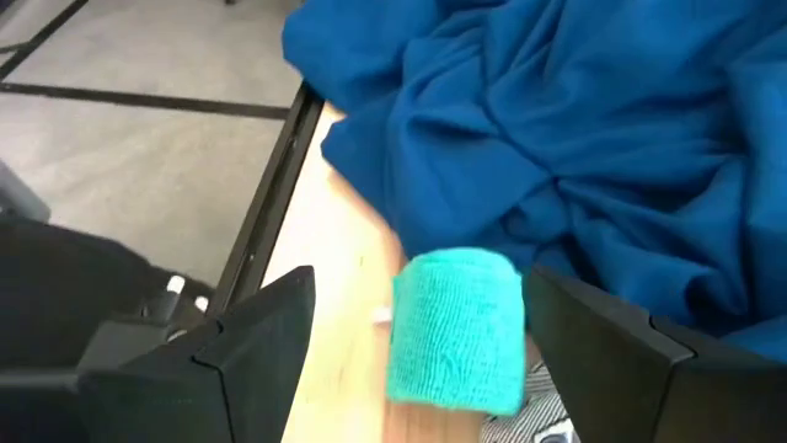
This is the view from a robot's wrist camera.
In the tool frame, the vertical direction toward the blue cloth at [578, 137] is up.
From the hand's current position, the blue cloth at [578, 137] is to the right.
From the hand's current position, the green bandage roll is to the right.
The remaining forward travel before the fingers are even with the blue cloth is 10 centimetres.
